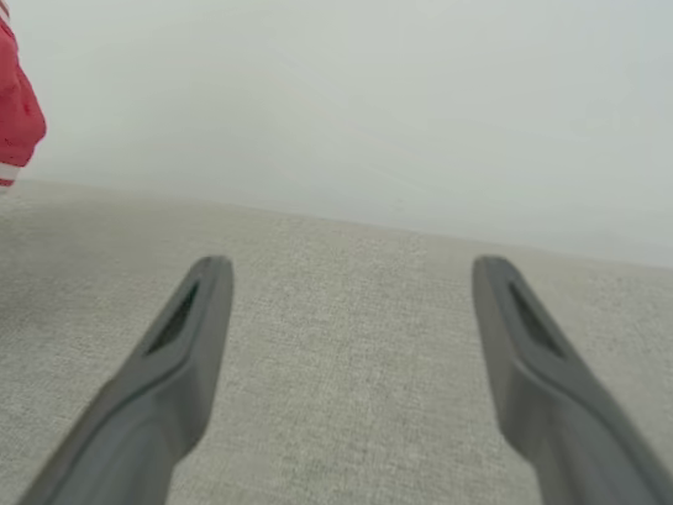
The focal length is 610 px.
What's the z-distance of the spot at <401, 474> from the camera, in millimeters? 233
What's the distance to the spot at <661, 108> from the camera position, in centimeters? 49.9
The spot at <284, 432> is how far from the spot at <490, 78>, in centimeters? 38.7
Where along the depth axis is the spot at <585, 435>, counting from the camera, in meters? 0.071
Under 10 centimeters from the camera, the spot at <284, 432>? Nope.
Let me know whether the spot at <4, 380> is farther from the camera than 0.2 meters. Yep.
